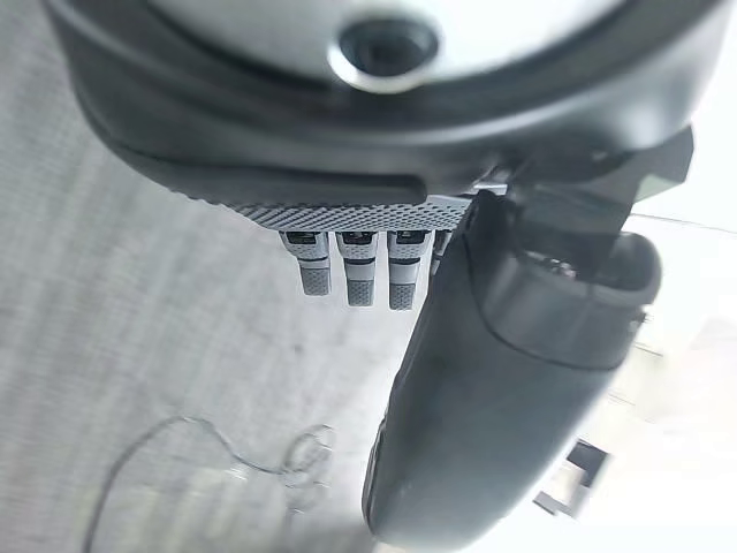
> Let me know the depth of the surface at 99,376. Give it in mm.
Its depth is about 528 millimetres.
> Tell me the distance from the viewpoint to the surface at 288,195. Give it in mm.
That's 66 millimetres.
> What's the depth of the surface at 323,444 in this frame, in mm?
That's 1003 millimetres.
> Can you estimate how far the surface at 481,442 is from the surface at 288,195, in mm?
It's about 59 millimetres.
> Tell me how far into the scene the surface at 545,430 sits, measured from the camera. Give it in mm.
It's 61 millimetres away.
> how far away is the surface at 119,311 from the surface at 545,430
Give it in mm.
The distance is about 619 millimetres.
